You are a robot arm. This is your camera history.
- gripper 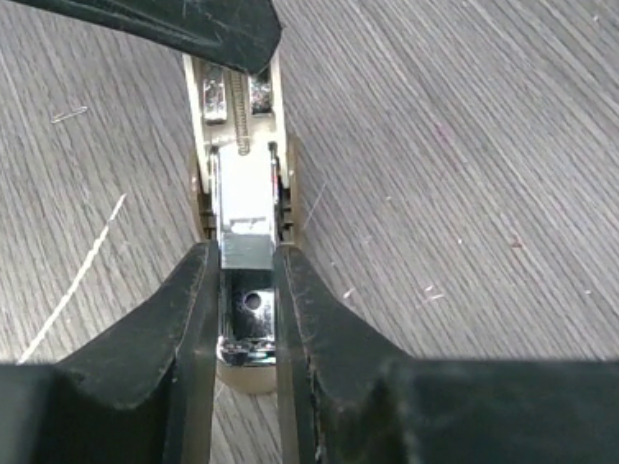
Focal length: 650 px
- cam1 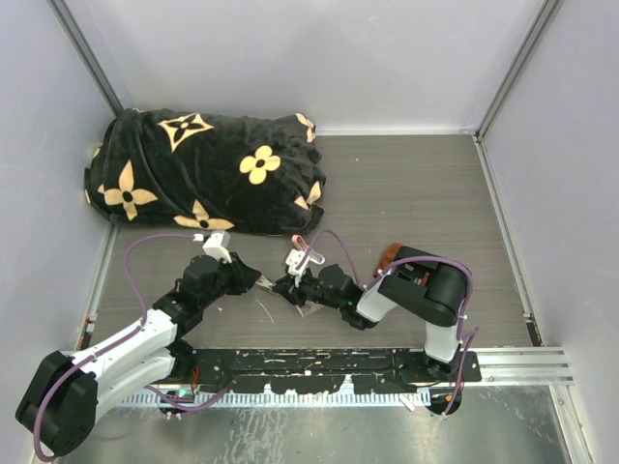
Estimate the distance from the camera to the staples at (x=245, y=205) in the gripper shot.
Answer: I'd say 6.2 in.
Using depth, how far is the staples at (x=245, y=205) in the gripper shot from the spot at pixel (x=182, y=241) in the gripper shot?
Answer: approx 1.5 in
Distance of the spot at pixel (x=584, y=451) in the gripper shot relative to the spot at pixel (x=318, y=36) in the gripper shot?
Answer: 7.8 in
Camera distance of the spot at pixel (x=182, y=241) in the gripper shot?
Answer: The depth is 7.4 in.
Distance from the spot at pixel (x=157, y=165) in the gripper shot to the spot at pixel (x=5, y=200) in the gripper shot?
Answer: Estimated: 1.9 in.
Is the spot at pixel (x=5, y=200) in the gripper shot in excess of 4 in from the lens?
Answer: Yes
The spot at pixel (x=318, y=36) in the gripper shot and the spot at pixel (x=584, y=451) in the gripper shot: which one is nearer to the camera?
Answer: The spot at pixel (x=584, y=451) in the gripper shot is nearer the lens.
